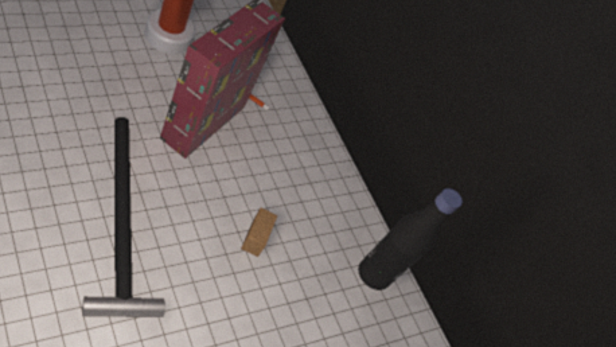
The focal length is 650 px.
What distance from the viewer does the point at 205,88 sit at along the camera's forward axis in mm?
948

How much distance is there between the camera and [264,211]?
1021 mm

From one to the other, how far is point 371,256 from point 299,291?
12.8cm

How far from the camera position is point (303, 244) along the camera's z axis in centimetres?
106.3

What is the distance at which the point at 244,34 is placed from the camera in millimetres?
972

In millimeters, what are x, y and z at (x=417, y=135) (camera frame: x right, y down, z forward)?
(243, -86, 1510)

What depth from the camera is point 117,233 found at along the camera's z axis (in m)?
0.92

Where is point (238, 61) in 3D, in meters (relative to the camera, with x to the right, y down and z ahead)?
(-0.103, -0.166, 0.966)

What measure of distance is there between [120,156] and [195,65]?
0.20 m

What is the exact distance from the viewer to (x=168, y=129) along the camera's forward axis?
104.9 centimetres

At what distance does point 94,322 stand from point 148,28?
56.4 centimetres

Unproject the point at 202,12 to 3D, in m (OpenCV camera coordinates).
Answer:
(-0.211, -0.320, 1.295)

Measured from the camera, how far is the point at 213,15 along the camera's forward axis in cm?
130.2

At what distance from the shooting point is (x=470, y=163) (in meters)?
1.39

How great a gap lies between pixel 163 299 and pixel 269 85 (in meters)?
0.51

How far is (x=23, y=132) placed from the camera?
982 millimetres
